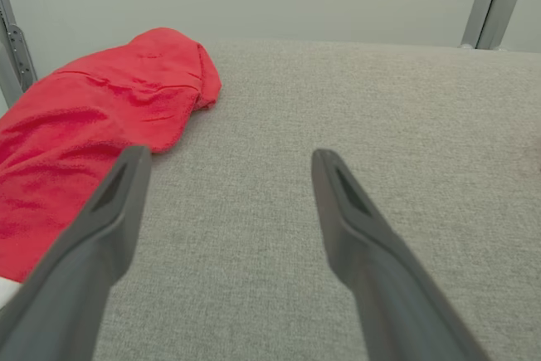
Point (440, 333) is 14 centimeters above the table.
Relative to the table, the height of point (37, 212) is 2 centimeters.
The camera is 20 centimeters above the table.
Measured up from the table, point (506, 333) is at 0 centimeters.
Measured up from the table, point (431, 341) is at 14 centimeters.
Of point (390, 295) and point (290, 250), point (390, 295) is higher.
